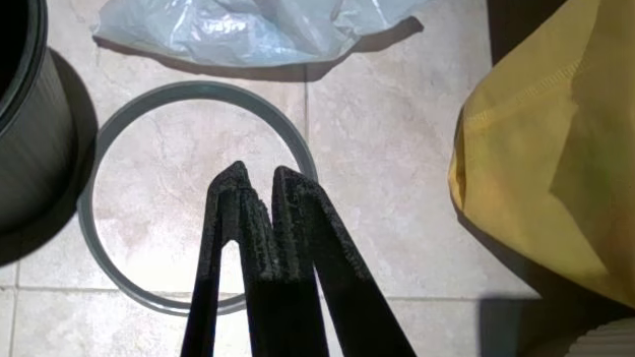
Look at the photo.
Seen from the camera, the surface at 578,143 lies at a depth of 59.9 cm.
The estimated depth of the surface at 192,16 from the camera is 67.8 cm.
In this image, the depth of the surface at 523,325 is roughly 71.6 cm.
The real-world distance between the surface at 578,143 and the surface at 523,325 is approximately 21.8 cm.
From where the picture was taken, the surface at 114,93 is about 71.3 cm away.
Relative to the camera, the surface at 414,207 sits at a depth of 73.0 cm.
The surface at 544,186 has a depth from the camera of 63.5 cm.
